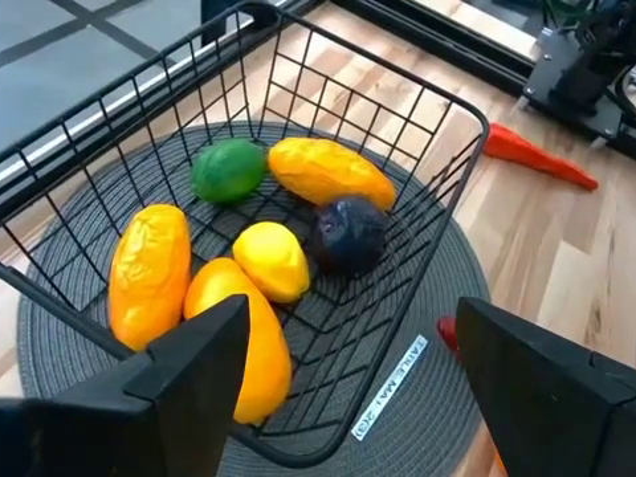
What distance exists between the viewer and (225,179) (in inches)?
13.48

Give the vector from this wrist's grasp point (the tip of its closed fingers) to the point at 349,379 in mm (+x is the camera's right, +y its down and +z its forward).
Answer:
(12, 83, 204)

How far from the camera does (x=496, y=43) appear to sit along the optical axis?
595 mm

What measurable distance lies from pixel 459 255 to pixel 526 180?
15.2 centimetres

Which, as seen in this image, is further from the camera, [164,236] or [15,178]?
[15,178]

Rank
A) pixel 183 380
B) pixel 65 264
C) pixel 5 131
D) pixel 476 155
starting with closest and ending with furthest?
pixel 183 380 < pixel 476 155 < pixel 65 264 < pixel 5 131

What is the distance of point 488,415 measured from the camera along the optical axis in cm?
9.1

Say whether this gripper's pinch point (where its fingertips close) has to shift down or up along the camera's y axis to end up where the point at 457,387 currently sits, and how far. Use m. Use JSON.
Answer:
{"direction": "down", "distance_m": 0.094}

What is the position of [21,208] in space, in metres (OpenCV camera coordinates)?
(-0.234, -0.024, 0.339)

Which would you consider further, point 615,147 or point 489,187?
point 615,147

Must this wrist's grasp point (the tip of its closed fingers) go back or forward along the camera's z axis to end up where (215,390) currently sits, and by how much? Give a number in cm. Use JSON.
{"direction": "back", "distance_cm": 2.9}

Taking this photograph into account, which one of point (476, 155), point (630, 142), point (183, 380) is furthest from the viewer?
point (630, 142)

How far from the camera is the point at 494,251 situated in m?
0.408

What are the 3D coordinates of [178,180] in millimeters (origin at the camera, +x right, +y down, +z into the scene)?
(-124, -51, 383)

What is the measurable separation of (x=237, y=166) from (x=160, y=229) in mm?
86

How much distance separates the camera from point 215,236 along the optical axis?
1.173 feet

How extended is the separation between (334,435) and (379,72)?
466mm

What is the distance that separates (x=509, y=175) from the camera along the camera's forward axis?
472mm

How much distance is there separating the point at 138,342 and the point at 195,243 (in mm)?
108

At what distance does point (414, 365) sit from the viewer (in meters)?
0.328

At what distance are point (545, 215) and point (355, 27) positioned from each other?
1.150 ft

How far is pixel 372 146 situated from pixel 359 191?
0.387ft

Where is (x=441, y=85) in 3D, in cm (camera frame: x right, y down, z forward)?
(15.8, -19.5, 54.5)

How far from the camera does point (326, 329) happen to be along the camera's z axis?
1.090 ft

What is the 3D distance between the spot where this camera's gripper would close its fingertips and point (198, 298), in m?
0.194

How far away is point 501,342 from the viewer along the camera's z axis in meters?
0.086

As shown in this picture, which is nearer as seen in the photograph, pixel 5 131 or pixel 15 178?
pixel 15 178
